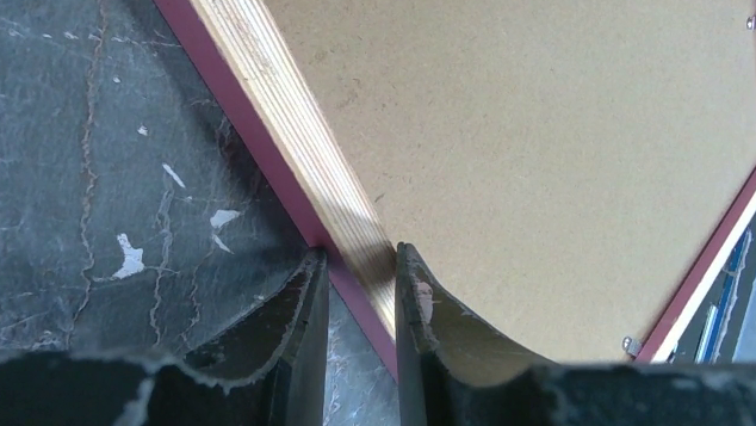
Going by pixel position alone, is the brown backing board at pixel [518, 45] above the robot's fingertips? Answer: Yes.
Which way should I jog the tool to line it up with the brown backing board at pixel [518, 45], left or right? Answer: To grasp the brown backing board at pixel [518, 45], the jaws have to slide right.
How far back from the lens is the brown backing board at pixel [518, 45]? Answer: The image puts the brown backing board at pixel [518, 45] at a depth of 19 centimeters.
